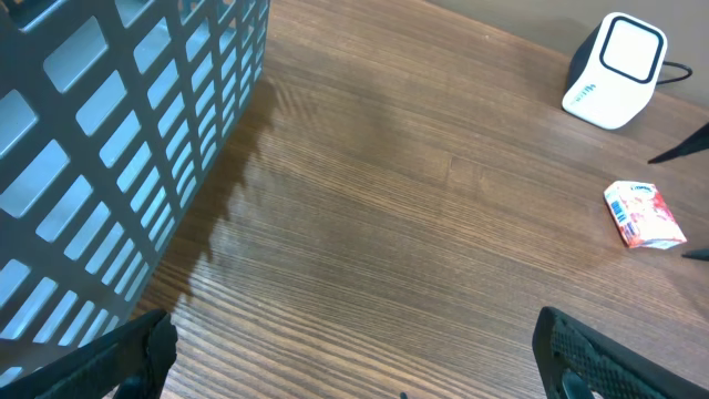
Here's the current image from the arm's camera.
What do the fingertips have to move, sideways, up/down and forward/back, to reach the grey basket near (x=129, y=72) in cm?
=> 8.9 left, 5.6 up, 7.8 forward
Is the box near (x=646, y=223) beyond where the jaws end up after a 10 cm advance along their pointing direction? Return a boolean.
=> true
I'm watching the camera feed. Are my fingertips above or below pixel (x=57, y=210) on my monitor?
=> below
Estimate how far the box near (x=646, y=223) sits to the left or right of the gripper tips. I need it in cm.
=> 31.4 right
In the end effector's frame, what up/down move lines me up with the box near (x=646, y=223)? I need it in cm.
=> 11.9 down
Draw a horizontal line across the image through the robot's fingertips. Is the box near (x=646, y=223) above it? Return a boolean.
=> true
